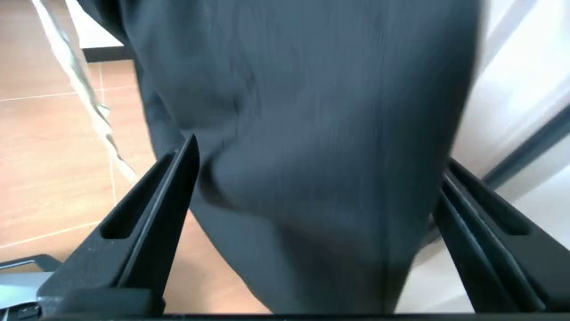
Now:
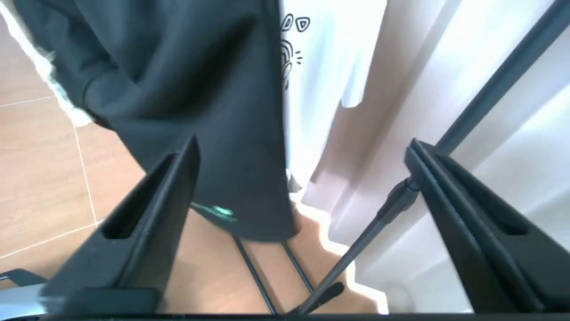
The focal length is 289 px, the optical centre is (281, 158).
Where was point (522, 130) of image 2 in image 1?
[560, 171]
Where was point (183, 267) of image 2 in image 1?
[194, 270]
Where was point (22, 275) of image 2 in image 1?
[47, 260]
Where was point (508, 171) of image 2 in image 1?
[540, 210]
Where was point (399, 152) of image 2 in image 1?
hidden
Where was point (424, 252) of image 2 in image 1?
[441, 282]
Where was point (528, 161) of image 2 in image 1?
[564, 203]
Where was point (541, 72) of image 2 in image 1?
out of view
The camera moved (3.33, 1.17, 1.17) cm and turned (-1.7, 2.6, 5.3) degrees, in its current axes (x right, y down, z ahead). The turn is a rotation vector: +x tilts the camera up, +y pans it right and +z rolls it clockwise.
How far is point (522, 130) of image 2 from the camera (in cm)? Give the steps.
In image 1: (560, 171)
Lens distortion: too large to triangulate
Estimated depth ≈ 47.4 cm
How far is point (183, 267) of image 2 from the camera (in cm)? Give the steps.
In image 1: (194, 270)
Lens distortion: small
Corrected for the turn = (194, 270) rotated by (1.7, -2.6, -5.3) degrees = (191, 270)
Parallax in x = 191 - 183 = 8 px, too small to triangulate
Estimated depth ≈ 105.7 cm
